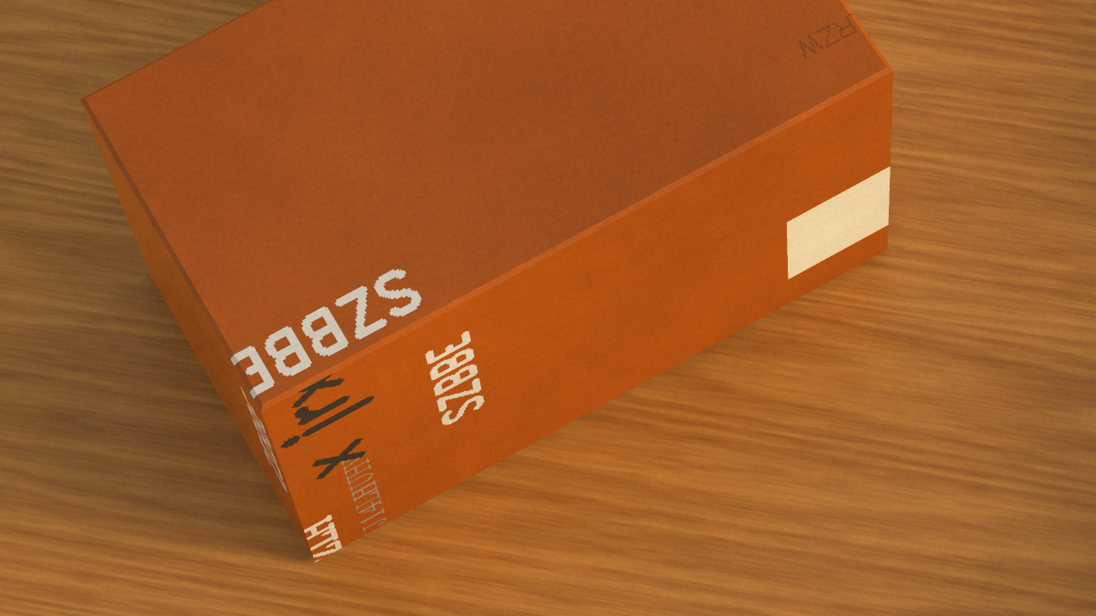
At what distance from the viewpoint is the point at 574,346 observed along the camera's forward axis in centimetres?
65.3

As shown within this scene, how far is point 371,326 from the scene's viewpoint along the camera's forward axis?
614mm

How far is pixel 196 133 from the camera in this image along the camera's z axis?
63.0 cm

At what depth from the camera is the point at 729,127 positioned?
0.624 meters

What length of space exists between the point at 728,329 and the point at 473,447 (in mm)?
53

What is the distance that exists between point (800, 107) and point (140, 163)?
0.360 ft

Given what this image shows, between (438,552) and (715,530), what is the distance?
0.162ft

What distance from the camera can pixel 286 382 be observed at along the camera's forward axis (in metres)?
0.611

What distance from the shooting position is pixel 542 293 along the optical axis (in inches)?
24.74

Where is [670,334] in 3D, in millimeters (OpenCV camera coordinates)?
(22, 5, 671)

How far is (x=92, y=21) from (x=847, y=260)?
153 mm

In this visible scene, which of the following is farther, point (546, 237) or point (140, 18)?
point (140, 18)

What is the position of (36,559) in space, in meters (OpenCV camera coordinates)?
(-0.092, 0.045, 0.678)

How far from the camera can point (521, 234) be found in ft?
2.029

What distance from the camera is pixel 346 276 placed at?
24.31 inches

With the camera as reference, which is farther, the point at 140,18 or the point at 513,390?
the point at 140,18

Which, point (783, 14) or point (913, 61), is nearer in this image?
point (783, 14)
